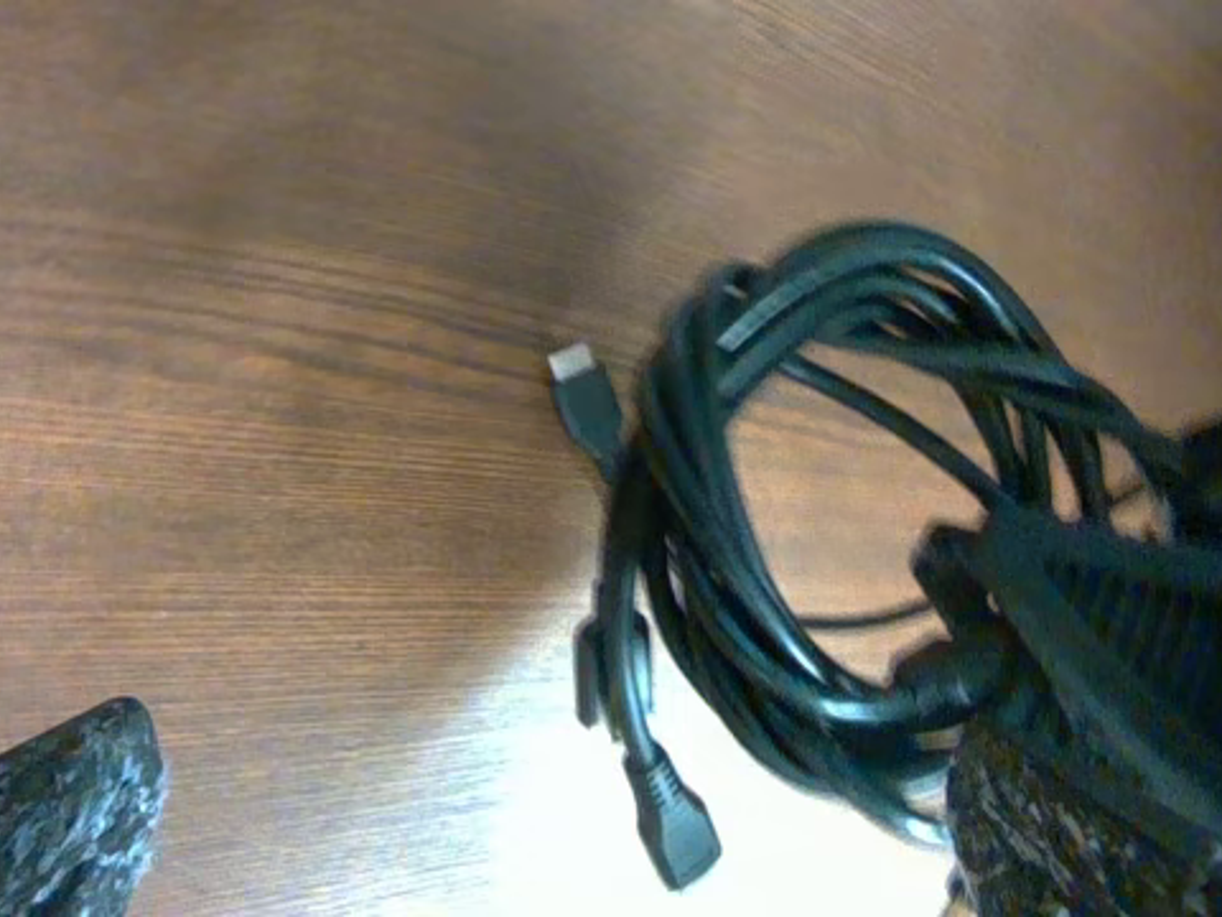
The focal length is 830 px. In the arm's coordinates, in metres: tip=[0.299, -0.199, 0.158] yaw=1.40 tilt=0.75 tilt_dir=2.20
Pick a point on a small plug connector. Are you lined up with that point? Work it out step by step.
Small plug connector: at (675, 824)
Spot straight below the gripper: (244, 599)
Offset right in the image ~ 0.066 m
Offset up in the image ~ -0.039 m
Image right, in the arm's axes = (cos(yaw), sin(yaw)) = (cos(1.40), sin(1.40)) = (0.170, 0.985)
Image up, in the arm's axes = (-sin(yaw), cos(yaw)) = (-0.985, 0.170)
Move = offset right * image right + offset up * image up = 0.066 * (0.170, 0.985) + (-0.039) * (-0.985, 0.170) = (0.050, 0.058) m
Goal = tip + move = (0.299, -0.199) + (0.050, 0.058) = (0.349, -0.141) m
Length of the move = sqrt(0.050**2 + 0.058**2) = 0.077 m
Lined up (within 0.02 m)? 0.077 >= 0.02, so no
